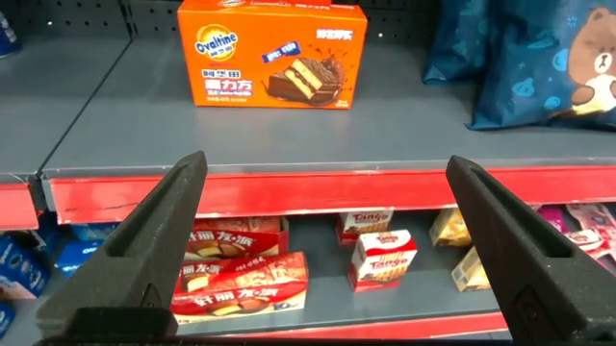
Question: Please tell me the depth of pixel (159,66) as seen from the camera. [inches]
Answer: Approx. 16 in.

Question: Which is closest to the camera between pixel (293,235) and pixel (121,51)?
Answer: Pixel (121,51).

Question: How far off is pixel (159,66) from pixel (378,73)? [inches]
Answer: Approx. 12 in.

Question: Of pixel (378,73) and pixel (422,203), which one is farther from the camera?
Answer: Pixel (378,73).

